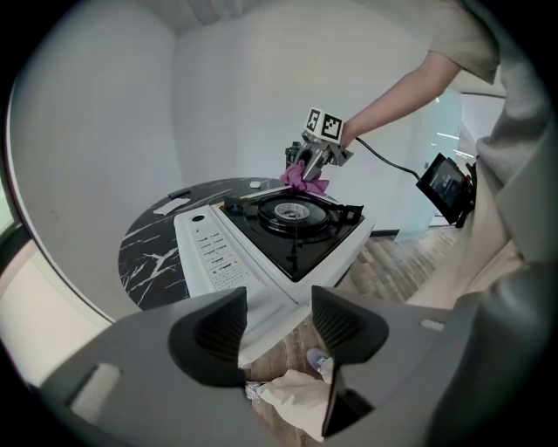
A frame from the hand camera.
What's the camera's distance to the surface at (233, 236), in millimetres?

178 mm.

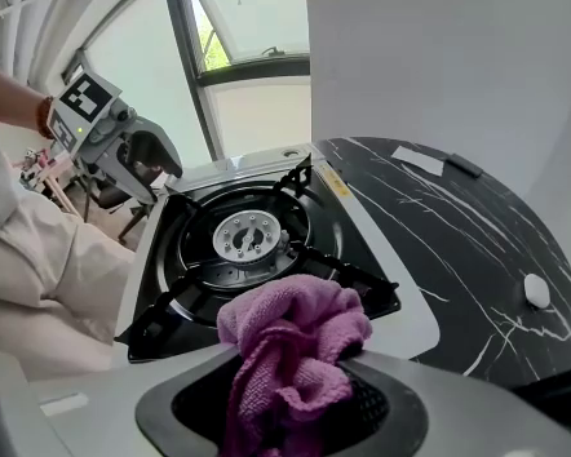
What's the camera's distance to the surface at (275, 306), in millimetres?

87 mm.

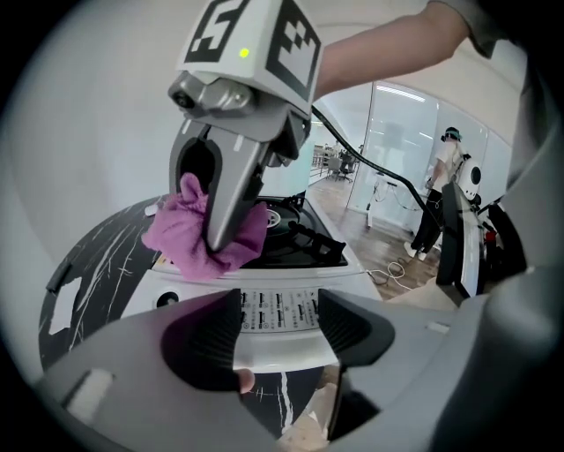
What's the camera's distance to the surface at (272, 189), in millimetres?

1772 mm.

